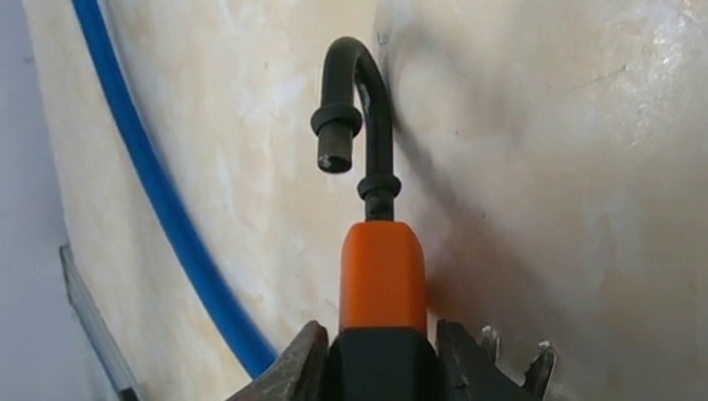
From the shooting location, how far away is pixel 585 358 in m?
0.120

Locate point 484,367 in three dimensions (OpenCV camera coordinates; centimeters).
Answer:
(2.3, 2.9, 10.6)

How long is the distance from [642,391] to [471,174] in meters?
0.057

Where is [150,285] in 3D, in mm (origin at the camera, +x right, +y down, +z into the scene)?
(-131, 56, 411)

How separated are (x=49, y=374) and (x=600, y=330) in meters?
0.801

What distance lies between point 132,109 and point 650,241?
286 millimetres

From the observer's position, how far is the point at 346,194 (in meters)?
0.182

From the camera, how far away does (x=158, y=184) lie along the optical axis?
31.8cm

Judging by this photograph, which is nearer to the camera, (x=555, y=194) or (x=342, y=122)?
(x=555, y=194)

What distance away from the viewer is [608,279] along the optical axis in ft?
0.367

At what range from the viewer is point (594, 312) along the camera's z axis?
4.56 inches

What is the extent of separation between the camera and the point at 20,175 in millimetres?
635

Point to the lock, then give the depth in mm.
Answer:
(382, 275), 133 mm

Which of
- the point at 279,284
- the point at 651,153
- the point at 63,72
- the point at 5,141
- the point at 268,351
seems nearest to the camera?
the point at 651,153

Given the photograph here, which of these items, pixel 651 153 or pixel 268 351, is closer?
pixel 651 153

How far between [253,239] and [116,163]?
0.193 metres

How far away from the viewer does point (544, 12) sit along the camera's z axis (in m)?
0.112

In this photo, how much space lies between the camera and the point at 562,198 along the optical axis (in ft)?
0.384
